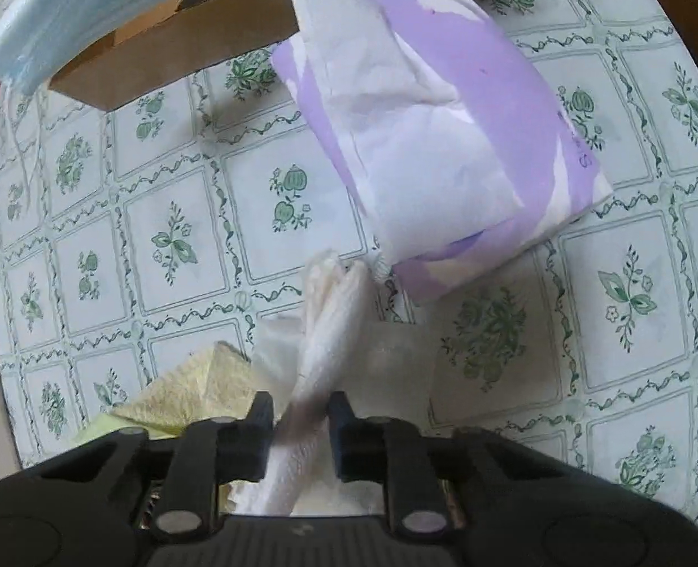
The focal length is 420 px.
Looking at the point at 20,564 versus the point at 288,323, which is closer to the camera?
the point at 20,564

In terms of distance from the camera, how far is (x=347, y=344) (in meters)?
0.151

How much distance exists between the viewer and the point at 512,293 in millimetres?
202

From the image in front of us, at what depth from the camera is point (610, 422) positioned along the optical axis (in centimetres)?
18.7

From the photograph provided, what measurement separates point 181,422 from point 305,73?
7.49 inches

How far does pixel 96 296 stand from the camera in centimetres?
27.1

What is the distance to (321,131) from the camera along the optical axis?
6.37 inches

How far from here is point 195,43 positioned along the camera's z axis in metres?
0.218

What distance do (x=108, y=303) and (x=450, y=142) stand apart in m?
0.253

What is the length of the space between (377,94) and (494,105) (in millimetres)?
43

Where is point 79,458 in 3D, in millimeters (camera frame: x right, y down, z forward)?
(-57, 37, 71)

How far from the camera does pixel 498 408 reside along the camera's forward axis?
203 mm

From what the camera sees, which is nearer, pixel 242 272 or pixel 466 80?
pixel 466 80

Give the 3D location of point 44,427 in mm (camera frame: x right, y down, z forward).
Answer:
(-269, 129, 289)

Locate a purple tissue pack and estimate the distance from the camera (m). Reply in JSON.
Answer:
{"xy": [450, 129], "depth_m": 0.140}

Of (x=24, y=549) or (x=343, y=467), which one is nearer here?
(x=24, y=549)

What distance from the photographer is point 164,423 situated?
0.208m

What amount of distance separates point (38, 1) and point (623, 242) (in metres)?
0.273
